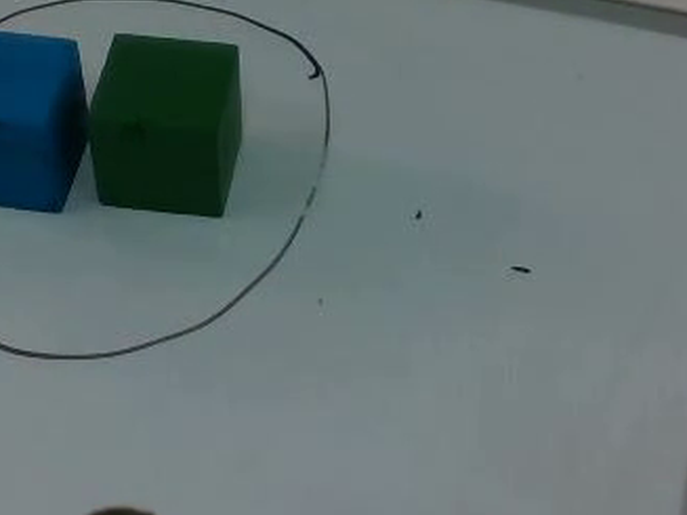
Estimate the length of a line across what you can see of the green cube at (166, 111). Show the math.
Physical size ~ 6.6 cm
Endpoints: (157, 209), (173, 39)
Size in the image = sqrt((173 - 157)**2 + (209 - 39)**2) = 171 px
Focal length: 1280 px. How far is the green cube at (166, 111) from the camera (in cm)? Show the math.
Depth = focal length * physical size / size in the image = 1280 * 6.6 / 171 = 49.4 cm
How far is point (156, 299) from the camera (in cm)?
48.0
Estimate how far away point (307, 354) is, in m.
0.46
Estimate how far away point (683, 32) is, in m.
0.57
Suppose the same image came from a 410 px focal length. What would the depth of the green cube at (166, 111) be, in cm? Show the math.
Depth = focal length * physical size / size in the image = 410 * 6.6 / 171 = 15.8 cm
